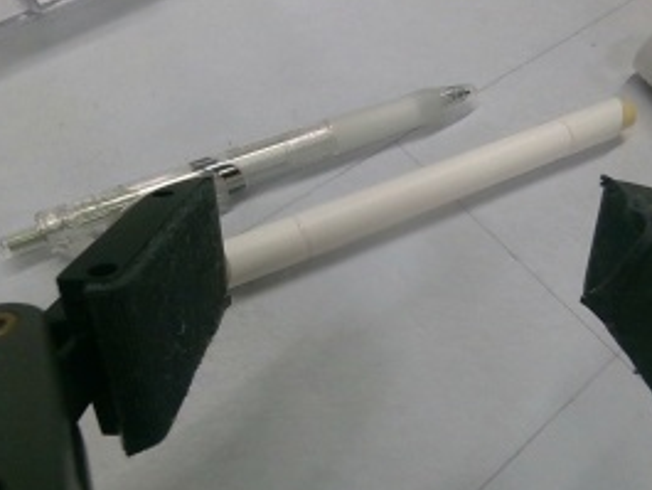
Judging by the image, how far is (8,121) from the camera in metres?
0.178

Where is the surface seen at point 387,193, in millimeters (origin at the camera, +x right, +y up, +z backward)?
(18, 15, -155)

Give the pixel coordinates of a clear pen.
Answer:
(257,163)

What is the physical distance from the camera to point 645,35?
203 mm

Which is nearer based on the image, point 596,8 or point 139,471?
point 139,471

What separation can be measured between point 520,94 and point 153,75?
0.418ft

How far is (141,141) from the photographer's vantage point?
174 mm

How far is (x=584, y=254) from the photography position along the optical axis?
0.152 metres

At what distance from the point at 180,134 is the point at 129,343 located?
0.373 feet

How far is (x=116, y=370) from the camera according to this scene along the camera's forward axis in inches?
2.99

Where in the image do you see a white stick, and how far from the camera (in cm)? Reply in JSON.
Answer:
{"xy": [429, 185], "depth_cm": 15.7}

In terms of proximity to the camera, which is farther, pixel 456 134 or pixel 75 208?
pixel 456 134

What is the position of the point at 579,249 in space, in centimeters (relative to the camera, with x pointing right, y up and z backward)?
(7.5, -0.1, -15.3)

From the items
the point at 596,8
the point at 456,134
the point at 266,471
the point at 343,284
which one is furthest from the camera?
the point at 596,8

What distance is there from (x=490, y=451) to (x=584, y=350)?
3.9 centimetres

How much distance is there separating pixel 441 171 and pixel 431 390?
0.065 m

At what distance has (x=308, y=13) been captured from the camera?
0.681 ft

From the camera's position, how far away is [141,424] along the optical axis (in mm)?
79

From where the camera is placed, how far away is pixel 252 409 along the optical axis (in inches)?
5.15
